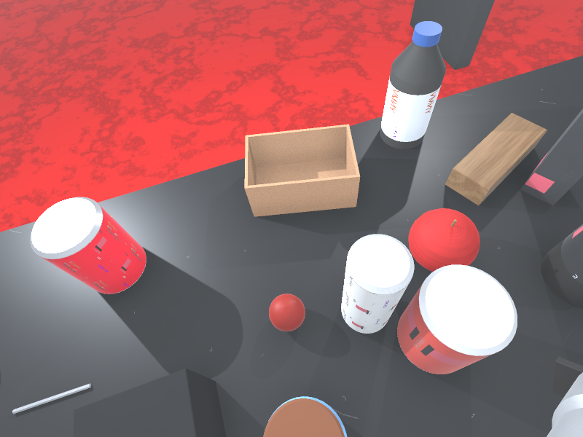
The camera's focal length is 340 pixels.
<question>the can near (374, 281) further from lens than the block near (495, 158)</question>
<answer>no</answer>
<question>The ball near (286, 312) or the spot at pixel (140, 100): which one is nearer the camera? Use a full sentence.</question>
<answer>The nearer to the camera, of the ball near (286, 312) and the spot at pixel (140, 100), is the ball near (286, 312).</answer>
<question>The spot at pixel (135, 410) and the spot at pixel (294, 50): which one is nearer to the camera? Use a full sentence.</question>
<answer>In this photo, of the spot at pixel (135, 410) and the spot at pixel (294, 50), the one closer to the camera is the spot at pixel (135, 410).</answer>
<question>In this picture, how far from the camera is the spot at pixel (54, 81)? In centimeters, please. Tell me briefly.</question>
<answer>The depth of the spot at pixel (54, 81) is 172.5 centimetres.</answer>
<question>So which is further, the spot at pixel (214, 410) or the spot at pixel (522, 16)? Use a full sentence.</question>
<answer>Depth comparison of the spot at pixel (214, 410) and the spot at pixel (522, 16): the farther is the spot at pixel (522, 16).</answer>
